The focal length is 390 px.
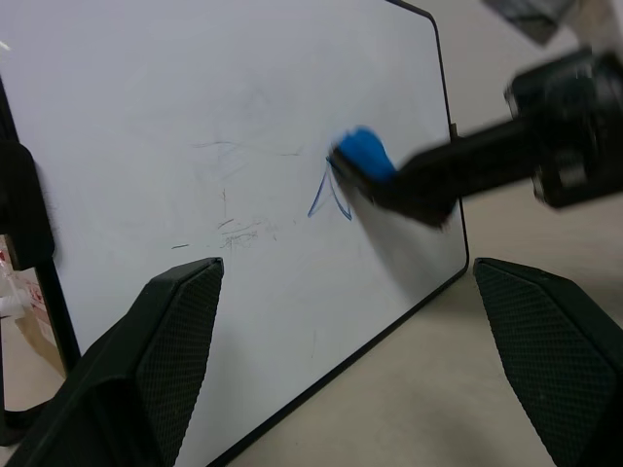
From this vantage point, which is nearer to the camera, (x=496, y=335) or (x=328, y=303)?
(x=496, y=335)

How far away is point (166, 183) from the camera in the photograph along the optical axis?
13.4 centimetres

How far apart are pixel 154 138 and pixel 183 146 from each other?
0.036 feet

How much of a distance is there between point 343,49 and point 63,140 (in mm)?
150

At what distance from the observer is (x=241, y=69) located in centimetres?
15.9

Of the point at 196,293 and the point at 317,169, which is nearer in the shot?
the point at 196,293

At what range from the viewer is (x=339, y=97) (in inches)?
8.03

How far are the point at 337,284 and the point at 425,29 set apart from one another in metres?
0.20

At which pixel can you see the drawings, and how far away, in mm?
(327, 199), 195 mm

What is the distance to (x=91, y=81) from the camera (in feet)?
0.39

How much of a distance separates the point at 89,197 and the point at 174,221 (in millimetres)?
28

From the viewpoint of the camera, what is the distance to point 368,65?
224 mm

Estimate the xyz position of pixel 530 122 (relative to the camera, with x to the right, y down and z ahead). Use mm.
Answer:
(87, -45, 151)

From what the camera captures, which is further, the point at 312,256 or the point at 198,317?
the point at 312,256

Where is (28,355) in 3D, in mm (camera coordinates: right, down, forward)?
(-185, 79, 247)

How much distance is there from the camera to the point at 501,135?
15.8cm

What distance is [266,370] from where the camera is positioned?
0.533 ft

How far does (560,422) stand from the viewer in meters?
0.07
